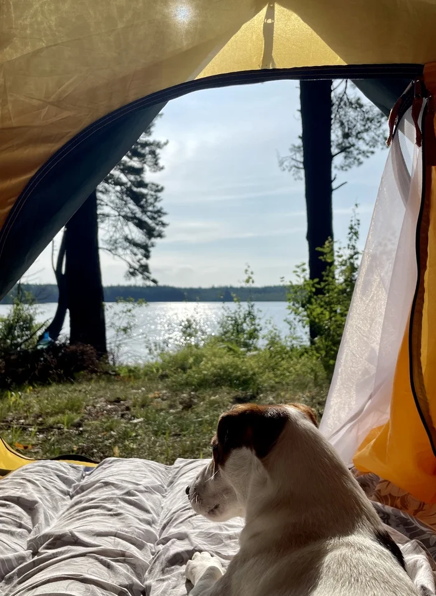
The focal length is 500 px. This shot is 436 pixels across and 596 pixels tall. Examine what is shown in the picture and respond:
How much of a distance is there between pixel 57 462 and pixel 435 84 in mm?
2646

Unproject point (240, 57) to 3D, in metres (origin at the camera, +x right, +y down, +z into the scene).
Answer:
(0.11, -1.23, 2.57)

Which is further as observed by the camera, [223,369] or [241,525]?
[223,369]

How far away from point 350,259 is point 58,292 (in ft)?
9.52

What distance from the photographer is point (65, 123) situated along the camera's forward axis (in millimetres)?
2443

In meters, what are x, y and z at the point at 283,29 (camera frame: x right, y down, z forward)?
(0.33, -1.33, 2.49)

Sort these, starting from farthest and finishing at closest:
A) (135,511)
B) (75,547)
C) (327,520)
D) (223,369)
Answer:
1. (223,369)
2. (135,511)
3. (75,547)
4. (327,520)

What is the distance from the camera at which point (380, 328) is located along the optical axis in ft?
8.55

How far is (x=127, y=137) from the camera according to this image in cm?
268

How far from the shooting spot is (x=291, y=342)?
529 cm

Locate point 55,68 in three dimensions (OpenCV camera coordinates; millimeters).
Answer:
(-761, -1073, 2350)

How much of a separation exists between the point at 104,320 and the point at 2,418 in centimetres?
139

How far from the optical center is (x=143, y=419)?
168 inches

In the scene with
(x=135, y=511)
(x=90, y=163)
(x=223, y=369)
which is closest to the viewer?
(x=135, y=511)

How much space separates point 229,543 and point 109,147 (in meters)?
1.96

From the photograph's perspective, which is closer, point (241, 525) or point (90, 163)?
point (241, 525)

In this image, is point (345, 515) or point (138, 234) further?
point (138, 234)

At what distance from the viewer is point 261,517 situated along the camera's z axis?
4.44ft

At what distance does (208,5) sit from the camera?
7.83 ft

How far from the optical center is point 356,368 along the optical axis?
2719 mm

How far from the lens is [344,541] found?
3.80 ft

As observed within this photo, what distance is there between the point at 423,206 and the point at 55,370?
3.80 meters

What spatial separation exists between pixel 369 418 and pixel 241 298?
9.73 feet
